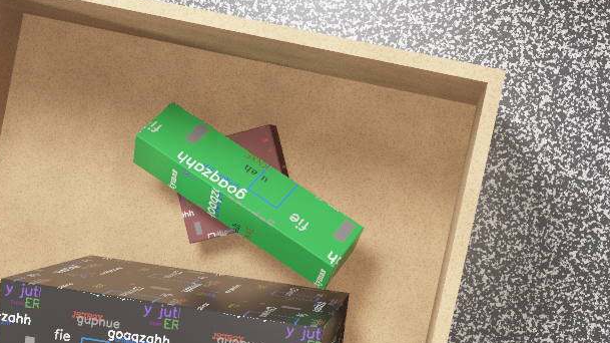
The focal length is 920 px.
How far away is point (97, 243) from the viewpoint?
0.782m

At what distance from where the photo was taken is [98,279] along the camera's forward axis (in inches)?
26.38

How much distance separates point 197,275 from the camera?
0.744 metres

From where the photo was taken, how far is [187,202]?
739mm

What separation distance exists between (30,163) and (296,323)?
0.314 meters

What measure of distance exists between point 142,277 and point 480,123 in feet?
1.003

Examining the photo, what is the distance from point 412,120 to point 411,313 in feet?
0.510

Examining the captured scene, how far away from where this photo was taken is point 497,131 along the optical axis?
2.406 ft

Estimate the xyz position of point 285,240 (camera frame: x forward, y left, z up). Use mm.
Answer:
(677, 14, -50)

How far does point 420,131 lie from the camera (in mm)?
740

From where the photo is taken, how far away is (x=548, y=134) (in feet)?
2.385

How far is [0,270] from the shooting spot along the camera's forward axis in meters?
0.795

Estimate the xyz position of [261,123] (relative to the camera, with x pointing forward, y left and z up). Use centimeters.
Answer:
(75.9, 3.5, 3.9)

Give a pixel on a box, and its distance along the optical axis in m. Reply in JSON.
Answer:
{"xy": [173, 327], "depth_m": 0.609}
